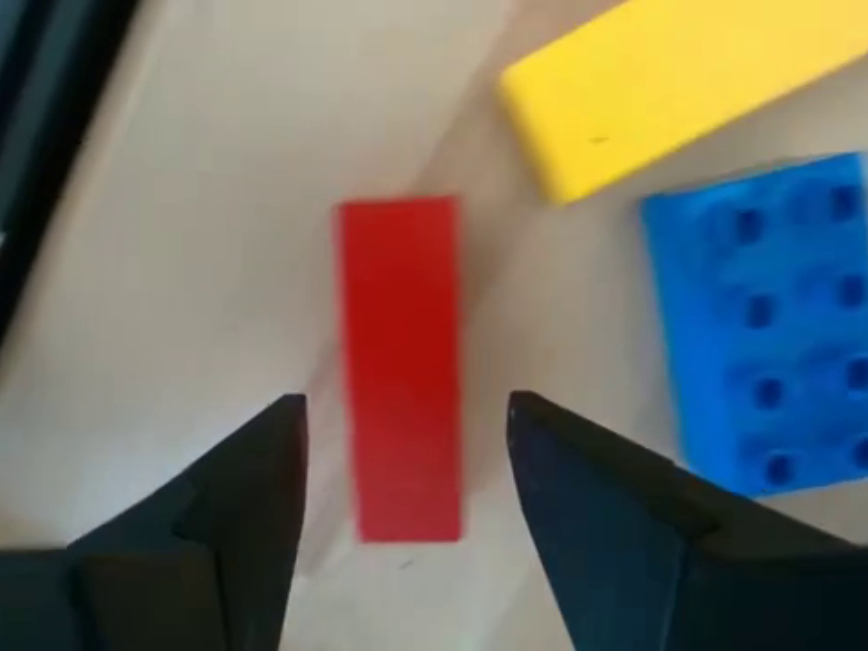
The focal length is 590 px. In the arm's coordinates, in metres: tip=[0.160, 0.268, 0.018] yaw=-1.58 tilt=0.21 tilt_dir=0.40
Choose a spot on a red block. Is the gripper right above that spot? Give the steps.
Red block: at (400, 362)
Spot straight below the gripper: (409, 405)
Offset right in the image ~ -0.002 m
Offset up in the image ~ 0.009 m
Image right, in the arm's axes = (cos(yaw), sin(yaw)) = (cos(-1.58), sin(-1.58)) = (-0.009, -1.000)
Image up, in the arm's axes = (-sin(yaw), cos(yaw)) = (1.000, -0.009)
Move = offset right * image right + offset up * image up = -0.002 * (-0.009, -1.000) + 0.009 * (1.000, -0.009) = (0.009, 0.002) m
Target = tip + move = (0.160, 0.268) + (0.009, 0.002) = (0.169, 0.270) m
Length of the move = sqrt(0.009**2 + 0.002**2) = 0.009 m
Lined up (within 0.02 m)? 0.009 < 0.02, so yes
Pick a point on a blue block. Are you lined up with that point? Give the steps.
Blue block: at (773, 324)
Spot straight below the gripper: (409, 405)
Offset right in the image ~ 0.067 m
Offset up in the image ~ 0.019 m
Image right, in the arm's axes = (cos(yaw), sin(yaw)) = (cos(-1.58), sin(-1.58)) = (-0.009, -1.000)
Image up, in the arm's axes = (-sin(yaw), cos(yaw)) = (1.000, -0.009)
Move = offset right * image right + offset up * image up = 0.067 * (-0.009, -1.000) + 0.019 * (1.000, -0.009) = (0.018, -0.067) m
Target = tip + move = (0.160, 0.268) + (0.018, -0.067) = (0.178, 0.201) m
Length of the move = sqrt(0.018**2 + (-0.067)**2) = 0.069 m
Lined up (within 0.02 m)? 0.069 >= 0.02, so no
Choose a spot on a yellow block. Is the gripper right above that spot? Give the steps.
Yellow block: at (700, 82)
Spot straight below the gripper: (409, 405)
Offset right in the image ~ 0.049 m
Offset up in the image ~ 0.060 m
Image right, in the arm's axes = (cos(yaw), sin(yaw)) = (cos(-1.58), sin(-1.58)) = (-0.009, -1.000)
Image up, in the arm's axes = (-sin(yaw), cos(yaw)) = (1.000, -0.009)
Move = offset right * image right + offset up * image up = 0.049 * (-0.009, -1.000) + 0.060 * (1.000, -0.009) = (0.060, -0.050) m
Target = tip + move = (0.160, 0.268) + (0.060, -0.050) = (0.220, 0.218) m
Length of the move = sqrt(0.060**2 + (-0.050)**2) = 0.078 m
Lined up (within 0.02 m)? 0.078 >= 0.02, so no
